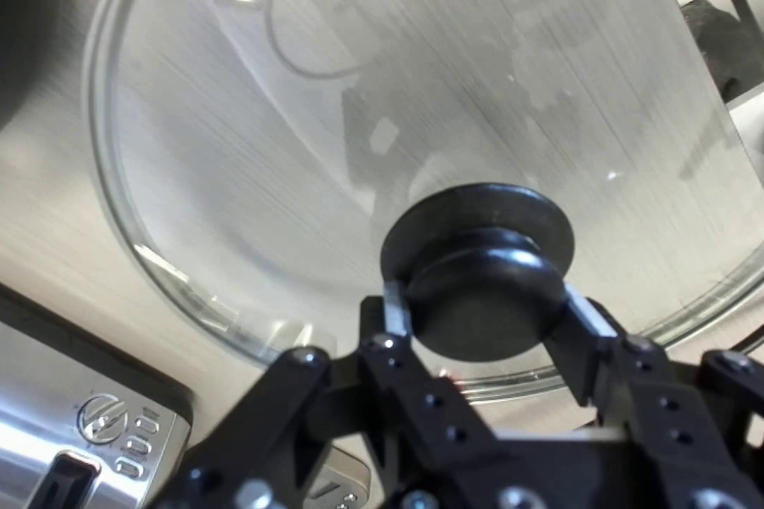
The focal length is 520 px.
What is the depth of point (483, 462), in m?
0.08
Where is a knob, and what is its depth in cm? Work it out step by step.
Pixel: (103, 412)
Opposite edges: (103, 394), (103, 443)
Size in the image = 443 - 394 = 49 px
Actual size: about 3.8 cm
Distance from the camera = focal length * actual size / size in the image = 520 * 3.8 / 49 = 40.3 cm
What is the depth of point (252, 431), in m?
0.09
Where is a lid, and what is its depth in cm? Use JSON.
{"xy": [291, 114], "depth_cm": 25.8}
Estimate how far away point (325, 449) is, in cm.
11.9
